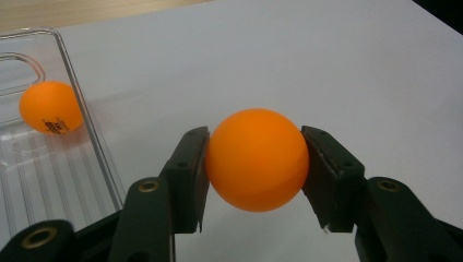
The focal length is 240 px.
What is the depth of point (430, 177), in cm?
24.4
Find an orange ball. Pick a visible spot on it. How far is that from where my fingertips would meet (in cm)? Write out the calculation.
Where the fingertips would meet: at (251, 146), depth ≈ 11.4 cm
Orange ball: at (50, 112), depth ≈ 16.5 cm
Forward = object depth - fingertip depth = 16.5 - 11.4 = 5.1 cm
Right of the fingertips ≈ -13.7 cm
Down from the fingertips ≈ -2.0 cm
Total distance = sqrt(forward^2 + right^2 + down^2) = sqrt(5.1^2 + (-13.7)^2 + (-2.0)^2) = 14.8 cm
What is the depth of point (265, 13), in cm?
34.0
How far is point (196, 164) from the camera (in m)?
0.077
